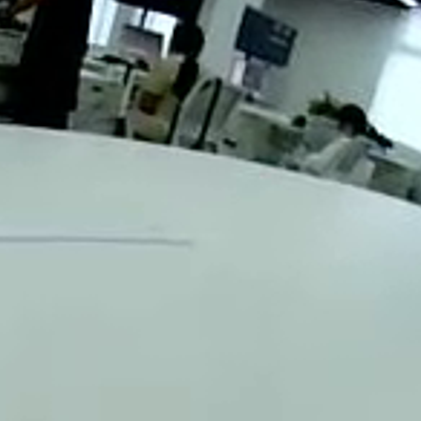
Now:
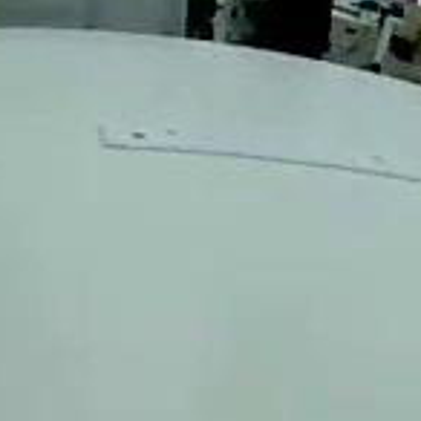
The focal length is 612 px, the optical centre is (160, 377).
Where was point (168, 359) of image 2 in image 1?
[59, 401]
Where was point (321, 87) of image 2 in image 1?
[92, 163]
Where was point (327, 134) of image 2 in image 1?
[109, 210]
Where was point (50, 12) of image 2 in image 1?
out of view
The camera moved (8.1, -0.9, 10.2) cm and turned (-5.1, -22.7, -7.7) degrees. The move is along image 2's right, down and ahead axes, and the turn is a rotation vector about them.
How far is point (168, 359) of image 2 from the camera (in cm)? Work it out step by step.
In image 1: (59, 401)
Lens distortion: small
Without the rotation = (59, 401) rotated by (5.1, 22.7, 7.7) degrees = (306, 349)
Shift in x = 306 − 168 = 138 px
Pixels from centre = 306 − 160 = 146 px
Depth = (focal length × move right − pixels from centre × move ahead) / shift = (612 × 8.1 − 146 × 10.2) / 138 = (4957.2 − 1489.2) / 138 = 3468 / 138 = 25.1 cm
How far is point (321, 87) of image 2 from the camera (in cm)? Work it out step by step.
In image 1: (92, 163)
Lens distortion: too large to triangulate
Estimated depth ≈ 77.4 cm
